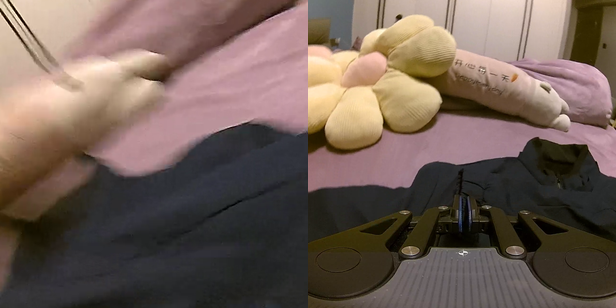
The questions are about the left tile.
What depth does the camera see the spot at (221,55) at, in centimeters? Close to 59.3 cm.
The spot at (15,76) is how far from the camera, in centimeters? 204.1 cm or so.
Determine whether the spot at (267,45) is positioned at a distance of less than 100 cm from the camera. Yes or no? Yes.
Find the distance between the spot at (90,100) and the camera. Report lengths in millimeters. Approximately 572 mm.
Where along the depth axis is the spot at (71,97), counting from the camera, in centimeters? Approximately 57.6 cm.
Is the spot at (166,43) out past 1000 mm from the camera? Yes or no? No.
